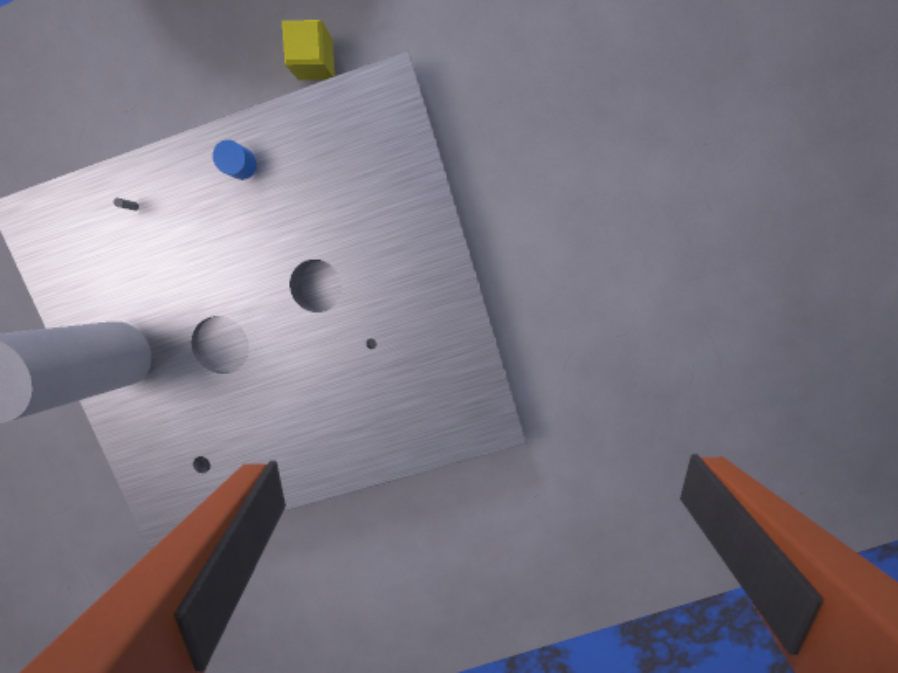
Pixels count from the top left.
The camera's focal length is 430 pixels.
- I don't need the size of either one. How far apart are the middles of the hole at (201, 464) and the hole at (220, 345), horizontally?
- 2.5 inches
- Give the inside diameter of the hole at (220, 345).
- 1.1 inches
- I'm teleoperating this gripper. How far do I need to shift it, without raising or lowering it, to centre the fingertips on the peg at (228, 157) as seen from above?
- 5.7 inches
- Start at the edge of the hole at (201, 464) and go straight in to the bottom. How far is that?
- 0.3 inches
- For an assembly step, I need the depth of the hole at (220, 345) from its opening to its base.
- 0.2 inches
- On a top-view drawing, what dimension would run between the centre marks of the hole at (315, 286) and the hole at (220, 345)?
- 2.2 inches
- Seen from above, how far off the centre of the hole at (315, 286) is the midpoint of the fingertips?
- 3.5 inches
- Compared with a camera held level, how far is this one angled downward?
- 82 deg
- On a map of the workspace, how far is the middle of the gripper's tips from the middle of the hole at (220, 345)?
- 5.0 inches
